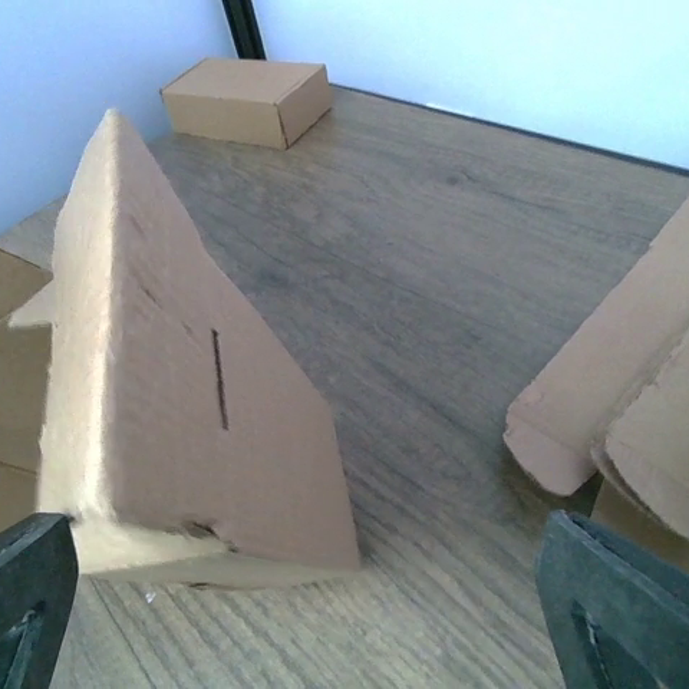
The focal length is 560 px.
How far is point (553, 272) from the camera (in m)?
0.411
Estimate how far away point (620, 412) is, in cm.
31.3
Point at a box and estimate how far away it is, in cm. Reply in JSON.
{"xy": [244, 101], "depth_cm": 60.1}
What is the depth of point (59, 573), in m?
0.090
